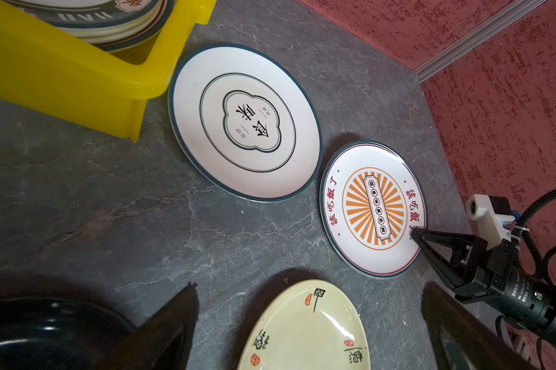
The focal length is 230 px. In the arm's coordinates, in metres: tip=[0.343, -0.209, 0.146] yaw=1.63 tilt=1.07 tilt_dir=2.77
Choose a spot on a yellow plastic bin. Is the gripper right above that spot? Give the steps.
Yellow plastic bin: pixel (51, 76)
Going straight down, the gripper lands at: (208, 293)
Offset right in the image ~ -0.120 m
Offset up in the image ~ 0.098 m
Image right, in the arm's axes = (cos(yaw), sin(yaw)) = (cos(1.63), sin(1.63)) = (-0.059, 0.998)
Image up, in the arm's axes = (-sin(yaw), cos(yaw)) = (-0.998, -0.059)
Move = offset right * image right + offset up * image up = -0.120 * (-0.059, 0.998) + 0.098 * (-0.998, -0.059) = (-0.091, -0.126) m
Goal = tip + move = (0.343, -0.209) + (-0.091, -0.126) = (0.252, -0.335) m
Length of the move = sqrt((-0.091)**2 + (-0.126)**2) = 0.155 m
Lined up (within 0.02 m)? 0.155 >= 0.02, so no
